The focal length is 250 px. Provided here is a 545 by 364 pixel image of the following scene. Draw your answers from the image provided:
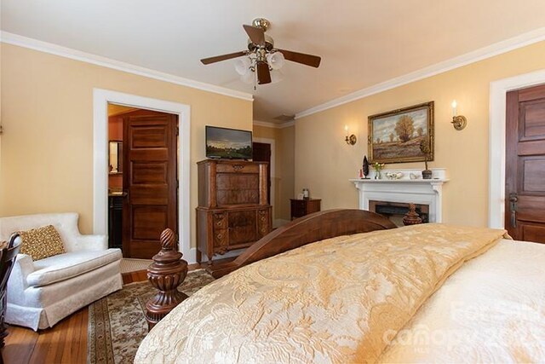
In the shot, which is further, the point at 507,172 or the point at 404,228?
the point at 507,172

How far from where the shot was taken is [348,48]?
2.73 metres

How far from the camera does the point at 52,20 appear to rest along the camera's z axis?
2.28 m

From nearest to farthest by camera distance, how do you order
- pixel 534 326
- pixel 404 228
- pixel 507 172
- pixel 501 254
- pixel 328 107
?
pixel 534 326, pixel 501 254, pixel 404 228, pixel 507 172, pixel 328 107

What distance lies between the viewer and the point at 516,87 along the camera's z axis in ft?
8.49

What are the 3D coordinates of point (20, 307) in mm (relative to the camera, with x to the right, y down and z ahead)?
(-1959, 971, 1939)

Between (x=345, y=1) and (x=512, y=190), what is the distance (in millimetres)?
2558

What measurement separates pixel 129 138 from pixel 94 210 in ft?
4.59

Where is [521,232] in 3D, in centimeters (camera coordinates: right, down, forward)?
(259, 52, 260)

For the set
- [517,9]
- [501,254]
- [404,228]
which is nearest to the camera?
[501,254]

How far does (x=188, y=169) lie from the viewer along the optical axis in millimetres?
3646

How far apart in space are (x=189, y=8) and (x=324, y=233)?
2.12 meters

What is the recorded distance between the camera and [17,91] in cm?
255

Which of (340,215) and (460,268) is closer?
(460,268)

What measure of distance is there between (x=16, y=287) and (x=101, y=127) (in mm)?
1799

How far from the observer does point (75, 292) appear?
2166mm

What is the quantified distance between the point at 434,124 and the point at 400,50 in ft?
3.59

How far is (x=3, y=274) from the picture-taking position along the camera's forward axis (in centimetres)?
134

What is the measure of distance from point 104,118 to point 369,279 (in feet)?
11.1

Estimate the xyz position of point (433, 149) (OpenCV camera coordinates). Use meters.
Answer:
(2.10, -0.42, 3.27)

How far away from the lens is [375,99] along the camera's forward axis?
3.93m

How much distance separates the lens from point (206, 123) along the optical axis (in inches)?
151

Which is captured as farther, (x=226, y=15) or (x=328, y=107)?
(x=328, y=107)
